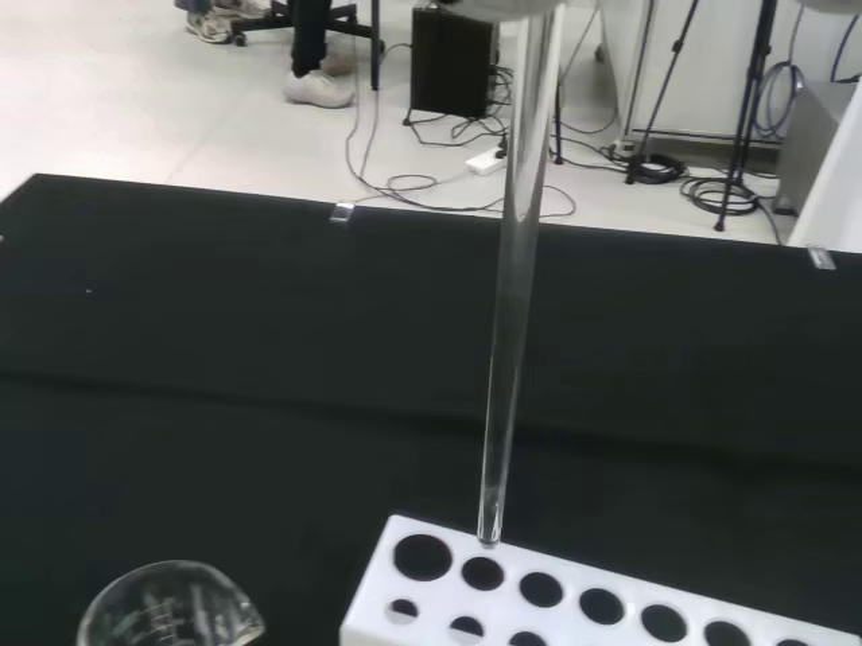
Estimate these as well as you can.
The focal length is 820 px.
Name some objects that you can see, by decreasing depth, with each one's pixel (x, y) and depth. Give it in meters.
- black computer tower: [454, 57]; 3.018 m
- black tripod: [636, 170]; 2.762 m
- white power strip: [484, 164]; 2.762 m
- black tripod: [761, 47]; 2.288 m
- glass beaker: [164, 603]; 0.393 m

